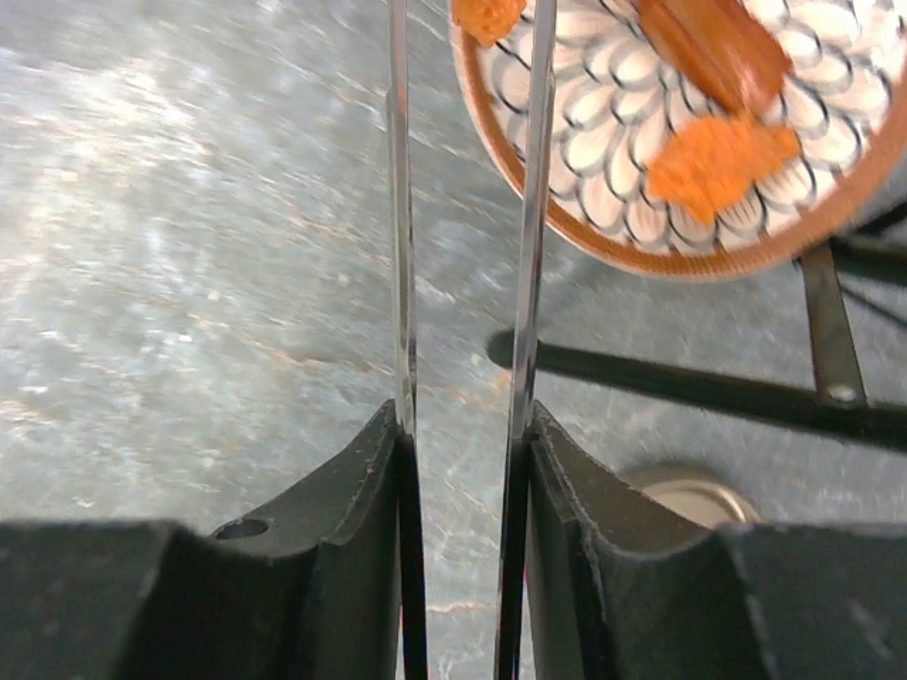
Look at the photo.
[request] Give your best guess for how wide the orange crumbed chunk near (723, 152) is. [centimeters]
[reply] Probably around 3.5 centimeters.
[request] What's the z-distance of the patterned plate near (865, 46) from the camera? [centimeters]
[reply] That's 26.3 centimeters.
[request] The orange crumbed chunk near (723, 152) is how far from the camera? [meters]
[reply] Maybe 0.243 meters.
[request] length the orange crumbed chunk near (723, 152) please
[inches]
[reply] Looks like 2.0 inches.
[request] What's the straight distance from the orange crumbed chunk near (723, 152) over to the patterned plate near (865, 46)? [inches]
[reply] Best guess: 3.5 inches.
